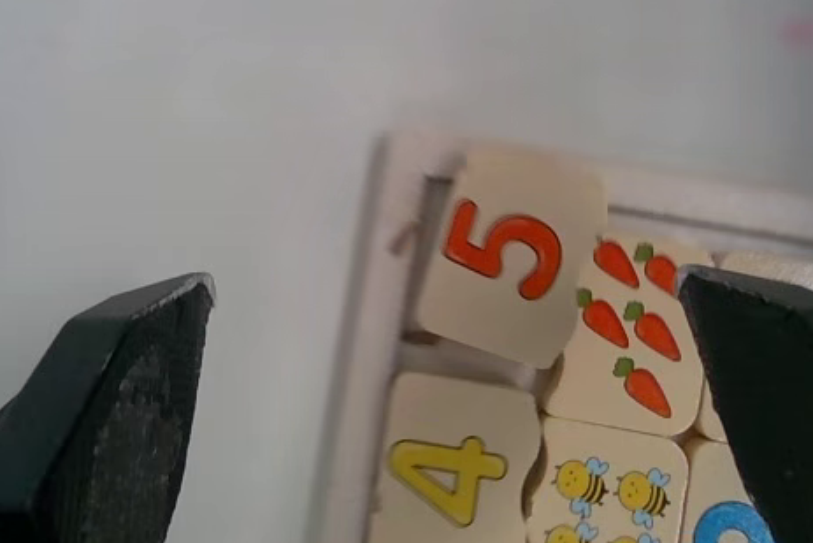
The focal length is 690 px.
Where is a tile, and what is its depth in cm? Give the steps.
Location: (459, 457)
Edges: (378, 469), (522, 493)
Apparent size = √((522 - 378)² + (493 - 469)²) = 146 px
Actual size ≈ 2.6 cm
Distance = focal length × actual size / apparent size = 690 × 2.6 / 146 = 12.3 cm
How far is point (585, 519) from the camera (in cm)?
12.5
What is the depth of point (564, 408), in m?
0.127
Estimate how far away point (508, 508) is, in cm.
12.4
